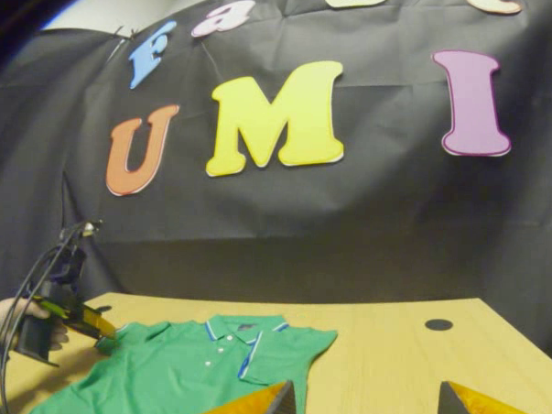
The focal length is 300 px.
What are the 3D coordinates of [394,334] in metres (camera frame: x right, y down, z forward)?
(0.193, 0.246, 0.426)

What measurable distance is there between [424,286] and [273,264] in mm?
346

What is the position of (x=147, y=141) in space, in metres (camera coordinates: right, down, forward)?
(-0.420, -0.245, 0.852)

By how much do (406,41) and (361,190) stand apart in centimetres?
47.5

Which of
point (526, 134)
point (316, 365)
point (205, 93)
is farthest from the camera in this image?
point (205, 93)

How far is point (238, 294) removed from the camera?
27.75 inches

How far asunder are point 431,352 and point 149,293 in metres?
0.778

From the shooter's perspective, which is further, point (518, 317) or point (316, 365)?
point (518, 317)

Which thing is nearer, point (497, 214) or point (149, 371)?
point (149, 371)

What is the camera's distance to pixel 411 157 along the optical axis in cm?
53.7

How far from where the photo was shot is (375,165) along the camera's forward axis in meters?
0.570

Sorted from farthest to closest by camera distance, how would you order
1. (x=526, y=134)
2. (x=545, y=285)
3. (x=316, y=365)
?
1. (x=526, y=134)
2. (x=545, y=285)
3. (x=316, y=365)

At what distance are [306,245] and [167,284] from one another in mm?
434

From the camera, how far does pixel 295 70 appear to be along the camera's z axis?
27.09 inches

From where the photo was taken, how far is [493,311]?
0.426 metres

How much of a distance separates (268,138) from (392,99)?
29.3 centimetres

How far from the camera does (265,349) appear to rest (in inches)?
16.83

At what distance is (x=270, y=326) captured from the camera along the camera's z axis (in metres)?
0.517

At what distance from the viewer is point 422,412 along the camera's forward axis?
0.214 meters

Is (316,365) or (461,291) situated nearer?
(316,365)

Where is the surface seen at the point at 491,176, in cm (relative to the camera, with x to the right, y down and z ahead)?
(42.1, -9.2, 47.8)

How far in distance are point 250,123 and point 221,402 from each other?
652mm

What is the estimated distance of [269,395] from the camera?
11.7 cm
